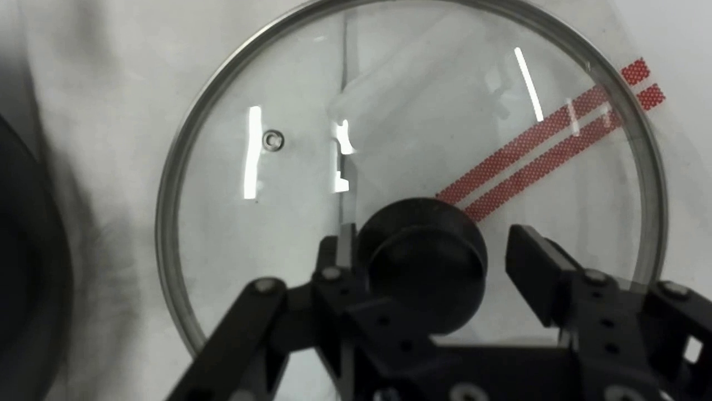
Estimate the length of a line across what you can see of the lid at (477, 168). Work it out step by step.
Actual size ~ 24.0 cm
Endpoints: (162, 179), (659, 163)
Apparent size = sqrt((659 - 162)**2 + (179 - 163)**2) = 497 px
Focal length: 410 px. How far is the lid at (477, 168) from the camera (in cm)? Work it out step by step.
Depth = focal length * actual size / apparent size = 410 * 24.0 / 497 = 19.8 cm
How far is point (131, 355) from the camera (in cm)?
22.0
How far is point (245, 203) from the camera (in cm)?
20.7
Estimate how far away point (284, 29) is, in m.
0.19
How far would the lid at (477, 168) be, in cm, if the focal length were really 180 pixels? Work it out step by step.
Depth = focal length * actual size / apparent size = 180 * 24.0 / 497 = 8.7 cm
